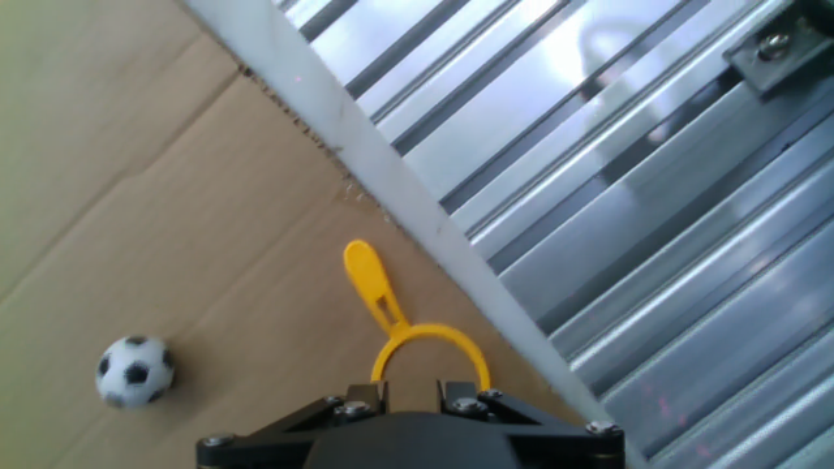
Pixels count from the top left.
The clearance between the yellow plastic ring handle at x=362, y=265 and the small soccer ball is 9.4 centimeters.
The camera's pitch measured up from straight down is 6 degrees.
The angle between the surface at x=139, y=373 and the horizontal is 29 degrees.
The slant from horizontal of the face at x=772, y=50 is 21 degrees.
